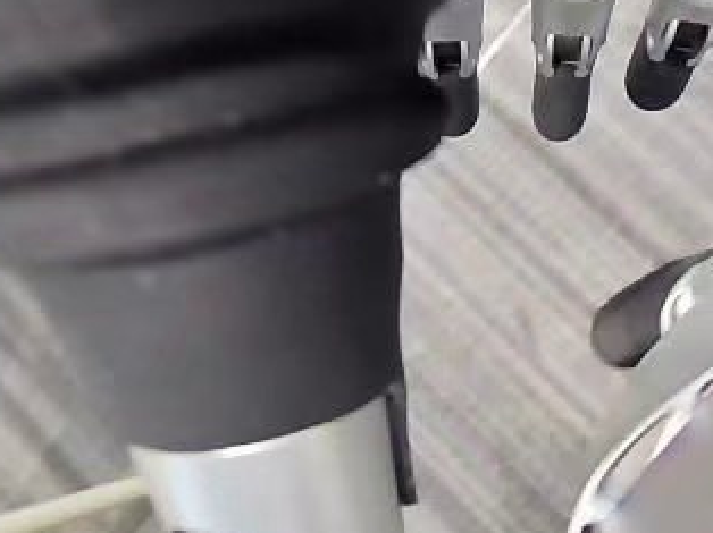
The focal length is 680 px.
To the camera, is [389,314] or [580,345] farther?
[580,345]

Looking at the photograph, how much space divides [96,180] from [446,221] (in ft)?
1.934

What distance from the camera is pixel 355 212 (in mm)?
63

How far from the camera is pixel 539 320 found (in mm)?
594

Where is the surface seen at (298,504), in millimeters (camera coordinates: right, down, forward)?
(-5, 23, 67)

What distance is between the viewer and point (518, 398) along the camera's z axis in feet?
1.964

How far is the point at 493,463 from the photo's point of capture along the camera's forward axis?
1.987ft

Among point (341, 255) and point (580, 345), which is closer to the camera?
point (341, 255)

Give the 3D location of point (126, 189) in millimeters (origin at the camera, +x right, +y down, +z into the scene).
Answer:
(-18, -6, 57)

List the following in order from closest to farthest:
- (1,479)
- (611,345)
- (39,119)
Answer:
(39,119)
(611,345)
(1,479)

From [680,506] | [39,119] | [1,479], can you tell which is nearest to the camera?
[39,119]

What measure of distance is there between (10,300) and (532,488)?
24.29 inches

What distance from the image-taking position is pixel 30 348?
0.827m

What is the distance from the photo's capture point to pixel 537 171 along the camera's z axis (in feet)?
1.976

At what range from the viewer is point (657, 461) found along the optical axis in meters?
0.148

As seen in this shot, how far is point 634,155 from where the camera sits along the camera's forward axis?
0.565 meters

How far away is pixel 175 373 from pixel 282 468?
13 millimetres

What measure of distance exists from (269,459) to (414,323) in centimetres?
58.4

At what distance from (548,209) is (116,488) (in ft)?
1.593

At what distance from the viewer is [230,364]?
0.062m

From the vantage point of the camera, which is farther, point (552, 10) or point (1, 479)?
point (1, 479)

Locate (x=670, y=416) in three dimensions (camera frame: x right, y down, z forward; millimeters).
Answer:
(76, 36, 155)

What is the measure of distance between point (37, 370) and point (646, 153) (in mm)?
687
